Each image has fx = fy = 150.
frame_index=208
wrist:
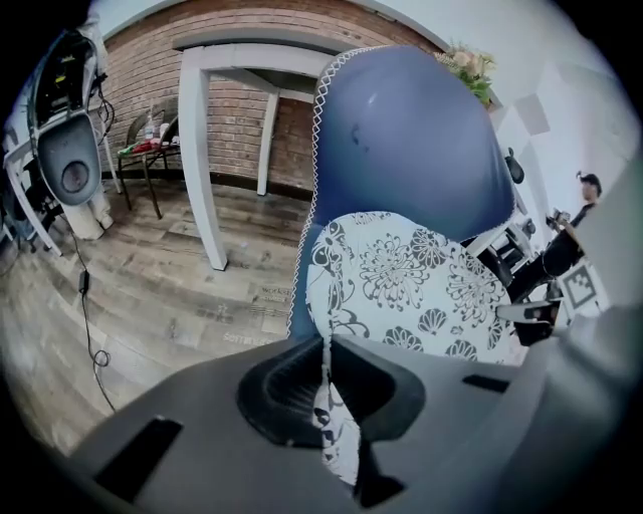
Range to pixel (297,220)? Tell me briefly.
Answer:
Looks like 1.3 metres.
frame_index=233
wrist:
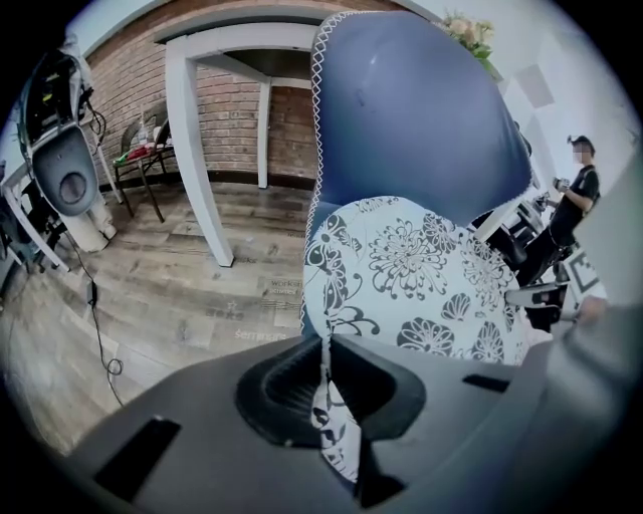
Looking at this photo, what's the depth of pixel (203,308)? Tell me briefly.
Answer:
Somewhere near 0.6 metres.
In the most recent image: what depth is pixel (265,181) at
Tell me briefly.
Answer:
I'd estimate 1.2 metres.
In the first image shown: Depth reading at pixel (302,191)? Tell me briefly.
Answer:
About 1.3 metres.
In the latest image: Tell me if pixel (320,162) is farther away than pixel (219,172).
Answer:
no
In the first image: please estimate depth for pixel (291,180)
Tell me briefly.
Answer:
1.2 metres.
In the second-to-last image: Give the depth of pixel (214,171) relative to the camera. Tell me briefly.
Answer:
1.0 metres from the camera.
